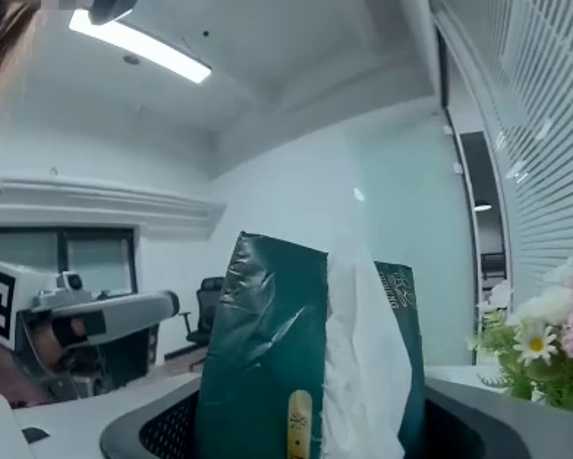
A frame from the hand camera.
**Question:** At what distance from the camera does point (453,238) appear in cm? Leave out the unit.
**Answer:** 146

**Question:** Point (349,191) or point (122,153): which one is farther away from the camera?
**Answer:** point (122,153)

**Question:** Depth-wise, point (138,188) or point (169,327): which comes first?
**Answer:** point (138,188)

**Question:** Is it more than 400 cm from the camera to point (298,78)? Yes or no?
**Answer:** No

**Question:** How far off is point (293,68) from whoever took this picture in cm? Leave out the unit.
**Answer:** 247

**Question:** Distance from point (453,238) to point (293,68) in cm? Leave out the unit.
**Answer:** 256

